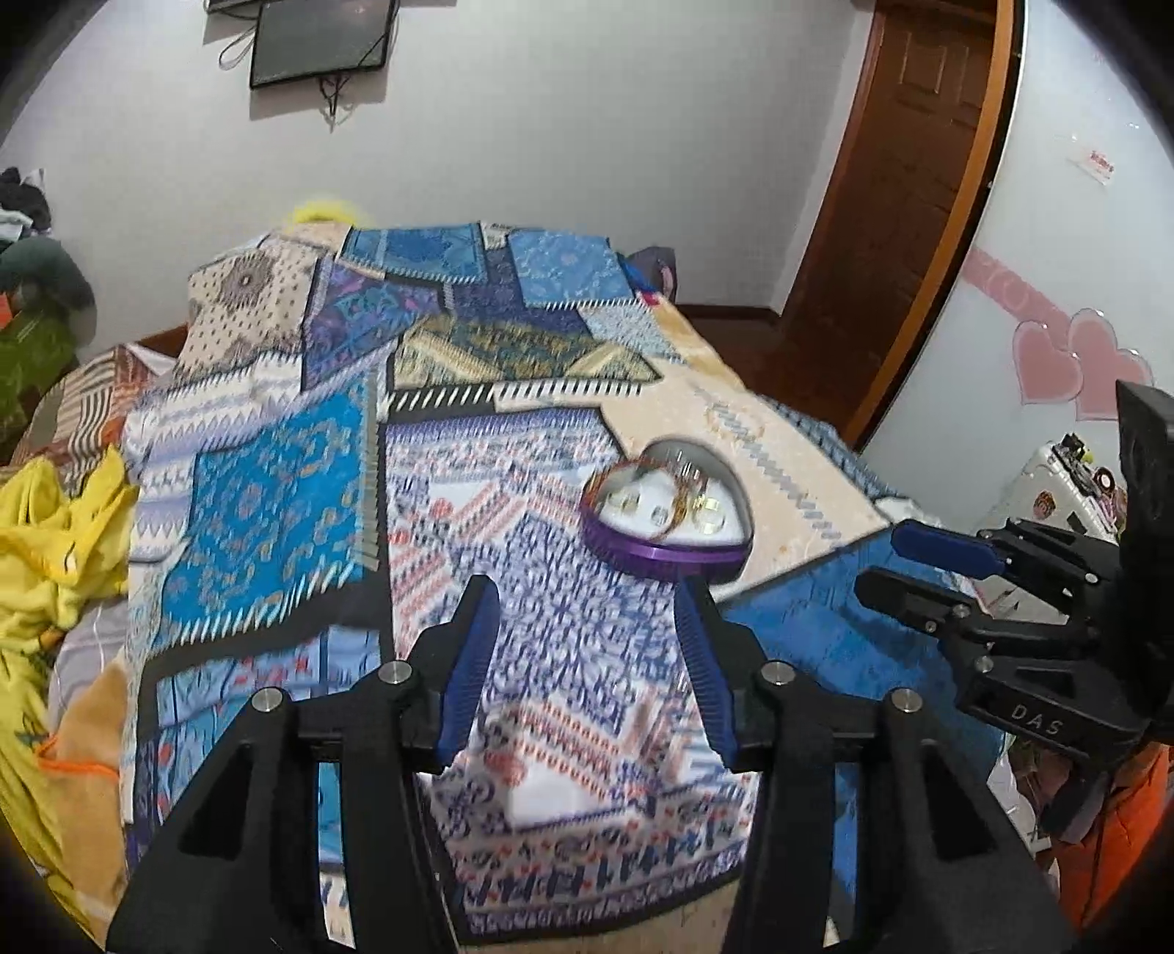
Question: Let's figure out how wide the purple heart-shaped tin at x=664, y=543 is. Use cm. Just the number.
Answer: 9.8

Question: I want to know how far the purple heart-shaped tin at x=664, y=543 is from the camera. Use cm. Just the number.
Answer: 22.7

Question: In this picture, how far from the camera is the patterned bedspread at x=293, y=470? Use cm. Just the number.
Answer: 27.2

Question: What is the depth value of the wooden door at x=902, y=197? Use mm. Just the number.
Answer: 1234

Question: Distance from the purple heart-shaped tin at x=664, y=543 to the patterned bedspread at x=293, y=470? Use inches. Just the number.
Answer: 10.0

